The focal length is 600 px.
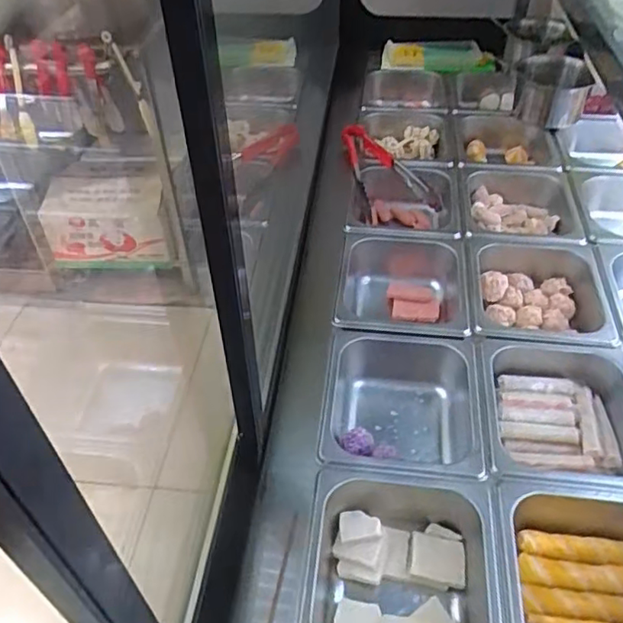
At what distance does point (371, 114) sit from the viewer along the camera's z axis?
111.2 cm

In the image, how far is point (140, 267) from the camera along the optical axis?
1786mm

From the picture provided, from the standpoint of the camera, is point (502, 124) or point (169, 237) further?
point (169, 237)

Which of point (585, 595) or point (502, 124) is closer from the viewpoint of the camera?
point (585, 595)

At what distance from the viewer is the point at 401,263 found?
2.719 ft

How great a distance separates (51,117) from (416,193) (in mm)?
887

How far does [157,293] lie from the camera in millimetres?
1959

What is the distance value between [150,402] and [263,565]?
0.23 meters

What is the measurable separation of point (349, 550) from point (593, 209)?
68.3cm

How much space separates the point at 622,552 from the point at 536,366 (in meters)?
0.21

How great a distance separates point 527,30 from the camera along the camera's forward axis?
1227mm

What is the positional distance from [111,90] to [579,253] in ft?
3.82

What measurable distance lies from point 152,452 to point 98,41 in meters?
1.13

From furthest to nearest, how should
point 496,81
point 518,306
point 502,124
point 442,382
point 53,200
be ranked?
1. point 53,200
2. point 496,81
3. point 502,124
4. point 518,306
5. point 442,382

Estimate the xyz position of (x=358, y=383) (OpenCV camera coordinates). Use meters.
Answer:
(0.055, 0.084, 0.696)

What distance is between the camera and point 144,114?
1.57 metres

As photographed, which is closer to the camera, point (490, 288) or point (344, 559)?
point (344, 559)

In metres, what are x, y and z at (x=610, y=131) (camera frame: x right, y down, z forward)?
(0.551, -0.331, 1.098)

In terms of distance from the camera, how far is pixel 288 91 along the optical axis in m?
1.28

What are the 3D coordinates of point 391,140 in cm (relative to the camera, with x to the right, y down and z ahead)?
(14.3, -30.8, 107.1)

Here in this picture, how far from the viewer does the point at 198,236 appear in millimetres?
1845

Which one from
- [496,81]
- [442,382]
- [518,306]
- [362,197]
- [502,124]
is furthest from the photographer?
[496,81]

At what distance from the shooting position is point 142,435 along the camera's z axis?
0.61 meters
